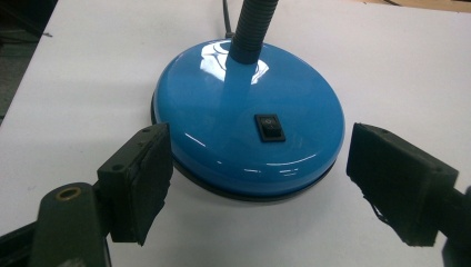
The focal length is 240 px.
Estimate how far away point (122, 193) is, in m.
0.064
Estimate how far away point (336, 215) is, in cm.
15.1
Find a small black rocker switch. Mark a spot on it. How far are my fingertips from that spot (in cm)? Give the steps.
Where the fingertips would meet: pixel (257, 137), depth ≈ 11.2 cm
Small black rocker switch: pixel (269, 127), depth ≈ 14.8 cm
Forward = object depth − fingertip depth = 14.8 − 11.2 = 3.6 cm
Right of the fingertips ≈ 1.1 cm
Down from the fingertips ≈ -0.6 cm
Distance = √(forward² + right² + down²) = √(3.6² + 1.1² + (-0.6)²) = 3.8 cm
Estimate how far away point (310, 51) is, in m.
0.266
